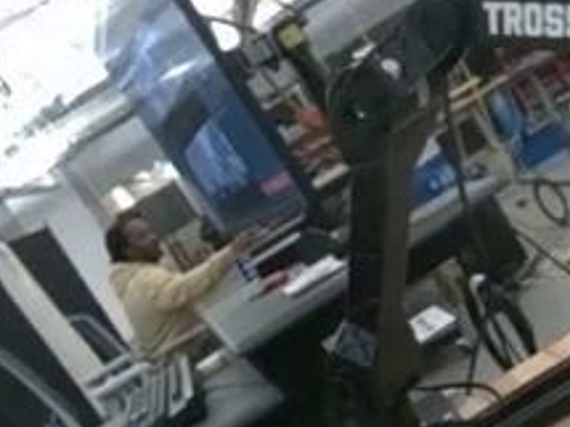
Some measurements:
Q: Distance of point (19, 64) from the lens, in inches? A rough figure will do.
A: 169 inches.
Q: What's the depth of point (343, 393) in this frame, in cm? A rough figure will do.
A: 74 centimetres.
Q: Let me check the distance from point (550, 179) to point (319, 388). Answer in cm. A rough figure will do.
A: 416 centimetres.
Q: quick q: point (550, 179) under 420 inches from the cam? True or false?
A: True.
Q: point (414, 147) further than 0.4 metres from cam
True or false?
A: True.
